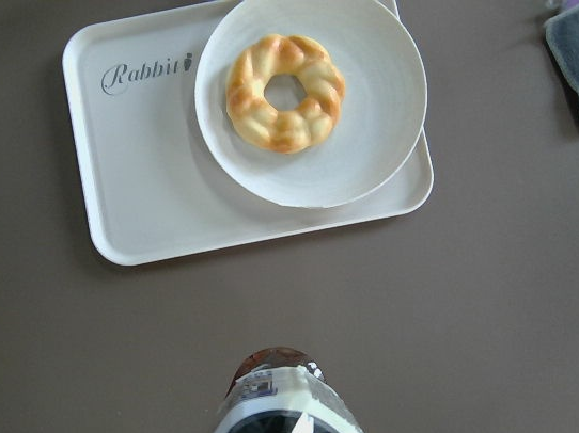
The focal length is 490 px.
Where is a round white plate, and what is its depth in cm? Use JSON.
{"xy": [374, 138], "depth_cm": 44.3}
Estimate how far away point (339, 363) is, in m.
0.435
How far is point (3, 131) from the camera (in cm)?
45.3
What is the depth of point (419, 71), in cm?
44.2
